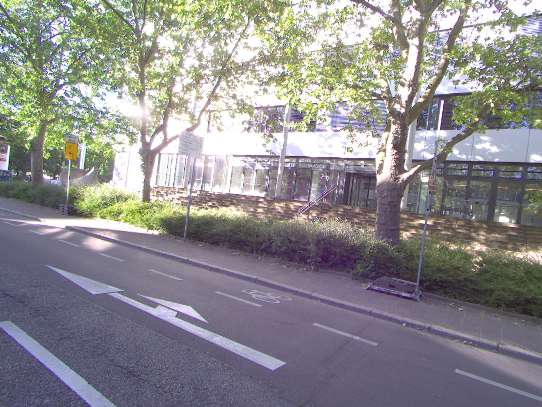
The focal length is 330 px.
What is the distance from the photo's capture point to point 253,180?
1051 inches

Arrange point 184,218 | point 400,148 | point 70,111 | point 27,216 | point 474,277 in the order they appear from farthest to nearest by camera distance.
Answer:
point 70,111 → point 27,216 → point 184,218 → point 400,148 → point 474,277

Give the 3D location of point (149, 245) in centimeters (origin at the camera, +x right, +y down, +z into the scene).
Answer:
(-369, 123, 1033)

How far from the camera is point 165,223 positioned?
12.4 meters

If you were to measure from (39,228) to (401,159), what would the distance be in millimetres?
11508

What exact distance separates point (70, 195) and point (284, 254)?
12.1 metres

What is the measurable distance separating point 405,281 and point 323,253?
2.17 meters

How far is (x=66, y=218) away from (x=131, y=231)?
420cm

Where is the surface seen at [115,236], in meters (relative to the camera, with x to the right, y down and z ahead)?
(-5.07, 1.05, 11.14)

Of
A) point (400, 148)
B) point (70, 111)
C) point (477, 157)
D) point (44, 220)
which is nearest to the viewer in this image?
point (400, 148)

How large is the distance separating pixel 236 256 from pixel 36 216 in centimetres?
964

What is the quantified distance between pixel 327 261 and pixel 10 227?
966cm

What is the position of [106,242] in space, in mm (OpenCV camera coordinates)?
(-5024, 1148, 10417)

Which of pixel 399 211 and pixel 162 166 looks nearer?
pixel 399 211

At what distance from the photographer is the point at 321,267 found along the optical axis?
8.77m

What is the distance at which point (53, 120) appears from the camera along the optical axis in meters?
20.6

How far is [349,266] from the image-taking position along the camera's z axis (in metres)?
8.40

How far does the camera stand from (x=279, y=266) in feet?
29.6

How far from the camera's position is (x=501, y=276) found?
7.13 meters

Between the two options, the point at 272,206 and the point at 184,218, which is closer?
the point at 184,218

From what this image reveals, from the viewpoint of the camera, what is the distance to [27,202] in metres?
18.8

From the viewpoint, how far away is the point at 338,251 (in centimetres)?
852

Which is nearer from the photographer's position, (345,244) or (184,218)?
(345,244)
